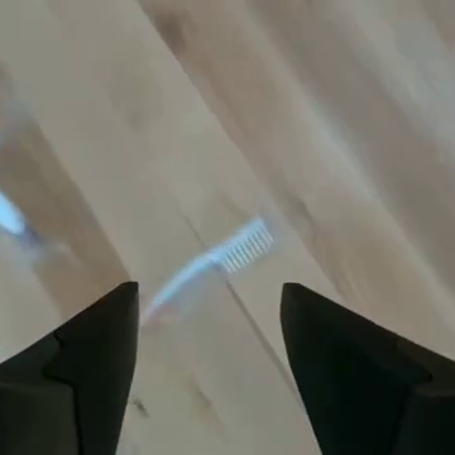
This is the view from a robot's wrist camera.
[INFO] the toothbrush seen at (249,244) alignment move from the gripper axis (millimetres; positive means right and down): [29, 28]
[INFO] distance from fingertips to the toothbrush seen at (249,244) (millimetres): 112
